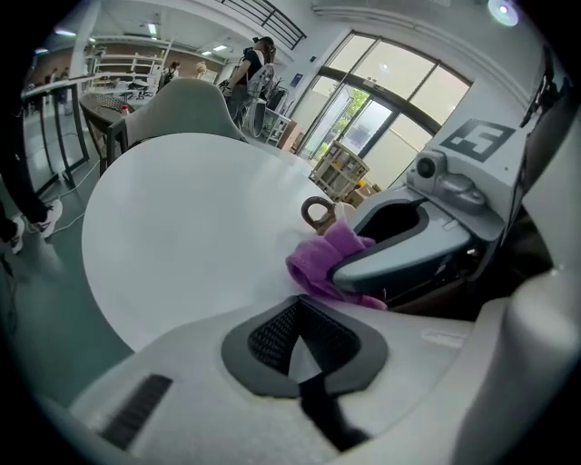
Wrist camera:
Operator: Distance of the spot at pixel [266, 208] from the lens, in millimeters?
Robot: 242 mm from the camera.
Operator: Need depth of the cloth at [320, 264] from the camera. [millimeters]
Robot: I'd estimate 106 mm.
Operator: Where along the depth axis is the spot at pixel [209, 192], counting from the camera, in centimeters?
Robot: 18.7 cm or so.
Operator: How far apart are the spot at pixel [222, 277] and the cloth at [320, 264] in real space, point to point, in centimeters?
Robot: About 9.9 cm apart.
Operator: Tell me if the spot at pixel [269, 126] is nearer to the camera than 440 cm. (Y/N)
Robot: Y
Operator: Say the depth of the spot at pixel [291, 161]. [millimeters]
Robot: About 3222 mm.
